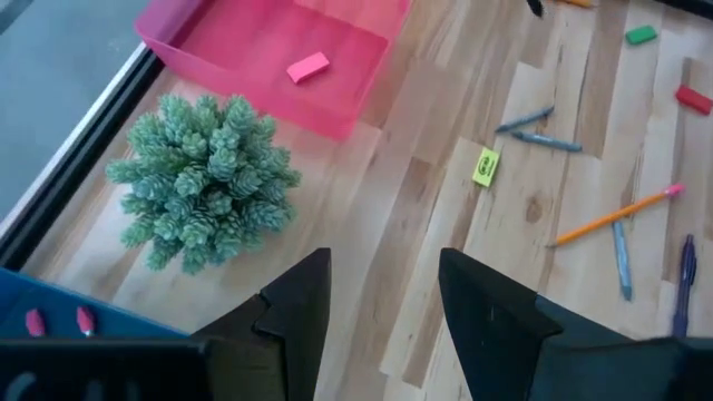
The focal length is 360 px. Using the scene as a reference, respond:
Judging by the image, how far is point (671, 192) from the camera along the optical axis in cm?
42.5

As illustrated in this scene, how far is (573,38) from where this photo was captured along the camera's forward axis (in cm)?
49.9

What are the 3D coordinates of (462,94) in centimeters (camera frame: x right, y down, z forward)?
(13.1, -13.9, 45.5)

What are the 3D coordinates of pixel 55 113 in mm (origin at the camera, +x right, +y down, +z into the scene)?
(-1148, -343, 1350)

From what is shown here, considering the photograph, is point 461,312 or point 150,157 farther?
point 150,157

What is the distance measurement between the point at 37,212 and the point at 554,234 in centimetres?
54.2

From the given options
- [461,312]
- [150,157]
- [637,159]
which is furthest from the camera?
[637,159]

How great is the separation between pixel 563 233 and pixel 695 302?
15.7 centimetres

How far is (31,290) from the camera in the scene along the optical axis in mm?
342

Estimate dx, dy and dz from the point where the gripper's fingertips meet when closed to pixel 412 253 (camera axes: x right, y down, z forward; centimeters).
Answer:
(4.7, 3.4, 27.6)

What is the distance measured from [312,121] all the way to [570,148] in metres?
0.314

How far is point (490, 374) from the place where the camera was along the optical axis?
0.076 m

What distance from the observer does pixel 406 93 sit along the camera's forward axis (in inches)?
17.68

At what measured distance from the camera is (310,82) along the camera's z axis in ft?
1.450

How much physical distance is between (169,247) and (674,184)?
1.828 ft

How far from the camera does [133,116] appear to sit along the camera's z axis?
40.7 centimetres

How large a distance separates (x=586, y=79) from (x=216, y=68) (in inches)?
18.28

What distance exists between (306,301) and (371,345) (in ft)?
1.005

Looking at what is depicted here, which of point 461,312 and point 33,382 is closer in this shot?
point 33,382

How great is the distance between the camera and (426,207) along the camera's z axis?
403 mm

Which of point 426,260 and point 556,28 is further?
point 556,28

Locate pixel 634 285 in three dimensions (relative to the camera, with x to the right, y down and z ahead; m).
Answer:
(0.302, 0.090, 0.392)

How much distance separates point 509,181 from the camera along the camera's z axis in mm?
421

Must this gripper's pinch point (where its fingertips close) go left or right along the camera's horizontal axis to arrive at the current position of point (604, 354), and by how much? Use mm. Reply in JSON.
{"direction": "right", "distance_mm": 22}

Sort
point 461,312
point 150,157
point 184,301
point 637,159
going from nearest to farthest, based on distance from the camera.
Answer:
point 461,312
point 150,157
point 184,301
point 637,159

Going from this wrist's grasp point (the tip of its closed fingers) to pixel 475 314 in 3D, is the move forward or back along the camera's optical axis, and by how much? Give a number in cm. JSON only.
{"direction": "back", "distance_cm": 2.8}

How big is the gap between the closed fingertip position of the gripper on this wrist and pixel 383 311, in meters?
0.270
